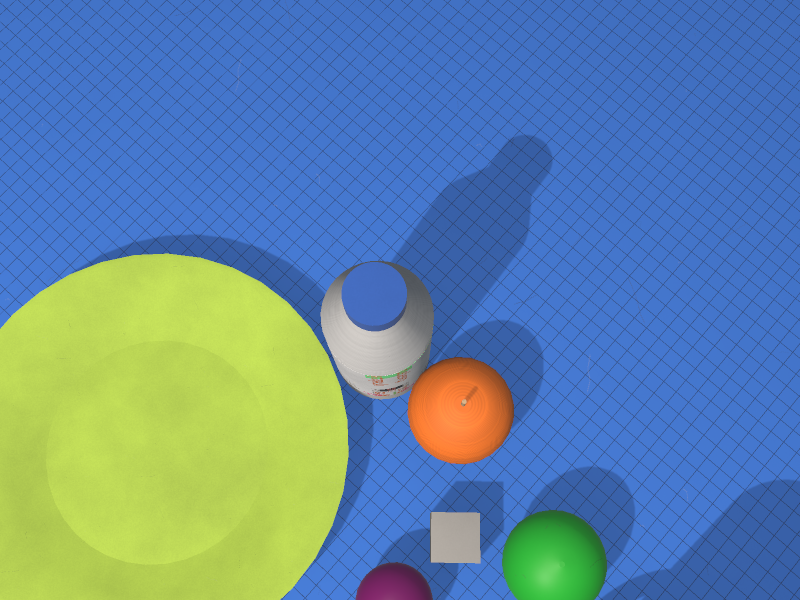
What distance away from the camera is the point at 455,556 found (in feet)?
1.753

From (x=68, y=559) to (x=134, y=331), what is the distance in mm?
136

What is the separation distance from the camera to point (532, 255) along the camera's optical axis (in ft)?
1.975

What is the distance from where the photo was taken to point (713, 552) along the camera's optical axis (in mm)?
560

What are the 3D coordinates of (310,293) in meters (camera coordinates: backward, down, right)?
(-0.598, -0.004, -0.055)

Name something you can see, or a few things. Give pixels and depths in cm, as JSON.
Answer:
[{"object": "ball", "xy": [554, 558], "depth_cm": 50.5}, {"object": "block", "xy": [454, 537], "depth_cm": 53.7}]

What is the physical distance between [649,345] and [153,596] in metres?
0.324

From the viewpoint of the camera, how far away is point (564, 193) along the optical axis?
0.611 metres

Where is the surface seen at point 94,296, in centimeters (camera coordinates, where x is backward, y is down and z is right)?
(-58.0, -0.2, -18.2)

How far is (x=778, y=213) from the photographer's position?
0.607 metres

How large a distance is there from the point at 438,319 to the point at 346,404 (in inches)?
3.00

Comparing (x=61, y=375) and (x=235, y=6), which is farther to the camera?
(x=235, y=6)

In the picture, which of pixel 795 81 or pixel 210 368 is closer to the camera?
pixel 210 368

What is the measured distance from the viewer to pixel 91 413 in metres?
0.577

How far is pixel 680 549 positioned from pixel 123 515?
323 mm

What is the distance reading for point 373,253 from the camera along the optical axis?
23.75 inches

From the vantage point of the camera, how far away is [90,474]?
56.9 centimetres

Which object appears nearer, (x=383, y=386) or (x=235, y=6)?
(x=383, y=386)
